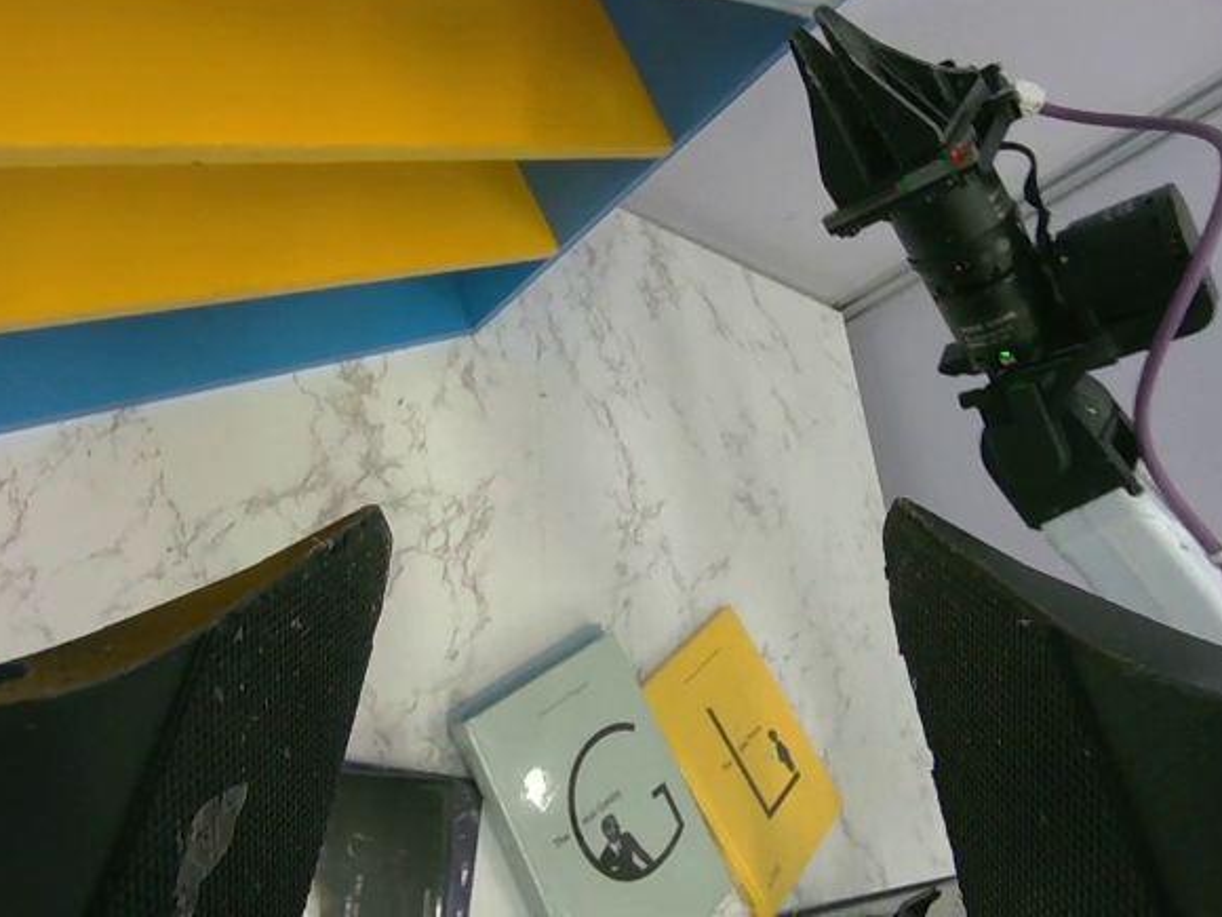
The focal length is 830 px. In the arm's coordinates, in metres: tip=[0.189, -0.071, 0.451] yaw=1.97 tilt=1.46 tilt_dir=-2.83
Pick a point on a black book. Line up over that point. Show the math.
Black book: at (403, 831)
Where the gripper would land: (131, 783)
Gap right in the image ≈ 0.146 m
Gap up in the image ≈ -0.018 m
Image right, in the arm's axes = (cos(yaw), sin(yaw)) = (cos(1.97), sin(1.97)) = (-0.389, 0.921)
Image up, in the arm's axes = (-sin(yaw), cos(yaw)) = (-0.921, -0.389)
Move = gap right · image right + gap up · image up = 0.146 · (-0.389, 0.921) + (-0.018) · (-0.921, -0.389) = (-0.040, 0.141) m
Target = tip + move = (0.189, -0.071) + (-0.040, 0.141) = (0.149, 0.070) m
Length of the move = √((-0.040)² + 0.141²) = 0.147 m
Lined up before moving (within 0.02 m)? 0.147 ≥ 0.02, so no
